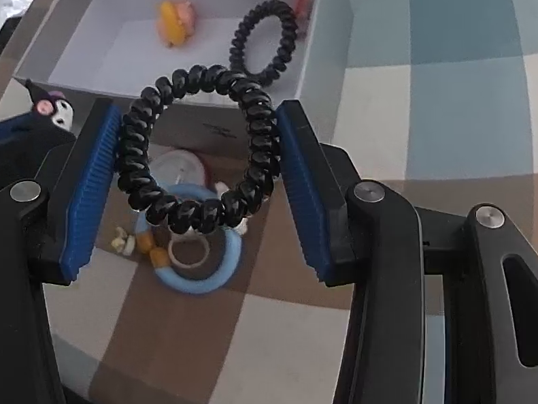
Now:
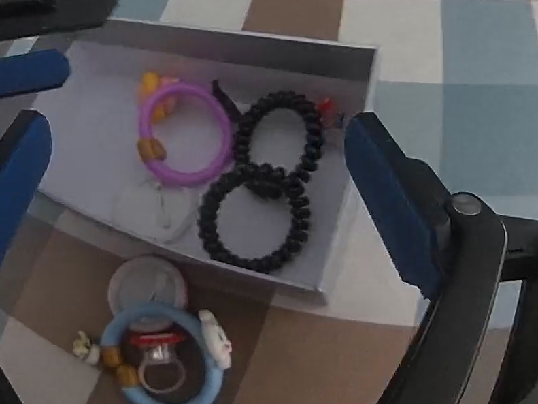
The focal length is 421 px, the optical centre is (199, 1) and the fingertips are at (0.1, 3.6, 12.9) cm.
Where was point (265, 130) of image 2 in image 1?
[259, 37]
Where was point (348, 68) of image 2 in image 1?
out of view
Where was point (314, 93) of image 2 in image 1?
out of view
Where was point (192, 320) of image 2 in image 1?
[211, 195]
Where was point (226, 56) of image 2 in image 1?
out of view
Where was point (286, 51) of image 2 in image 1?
out of view
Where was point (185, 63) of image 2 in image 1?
out of view
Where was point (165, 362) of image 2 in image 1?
[190, 239]
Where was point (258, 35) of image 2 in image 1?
out of view
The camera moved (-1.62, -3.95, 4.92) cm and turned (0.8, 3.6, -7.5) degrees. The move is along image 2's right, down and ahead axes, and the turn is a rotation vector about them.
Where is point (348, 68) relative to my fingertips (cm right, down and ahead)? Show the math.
Same point in image 1: out of view, so can't triangulate
Depth ≈ 17.0 cm
Right of the camera ≈ 6.4 cm
Down from the camera ≈ 2.9 cm
Offset = (right, down, depth) - fingertips = (6.4, 2.9, 17.0) - (0.1, 3.6, 12.9) = (6.3, -0.7, 4.1) cm
If I closed now, would that point be between the fingertips? no
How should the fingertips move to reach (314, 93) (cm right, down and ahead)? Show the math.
Same point in image 1: out of view, so can't triangulate
Depth ≈ 18.9 cm
Right of the camera ≈ 5.4 cm
Down from the camera ≈ 4.3 cm
Offset = (right, down, depth) - fingertips = (5.4, 4.3, 18.9) - (0.1, 3.6, 12.9) = (5.3, 0.7, 6.0) cm
If I closed now, would that point be between the fingertips? no
